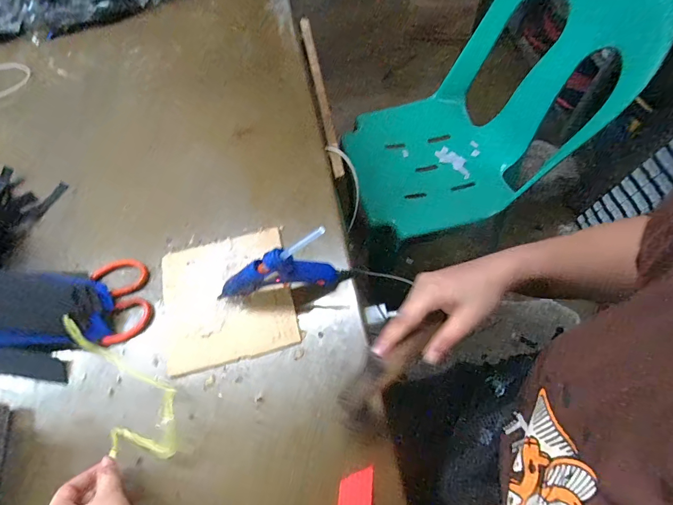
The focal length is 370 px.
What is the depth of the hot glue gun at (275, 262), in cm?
41.4
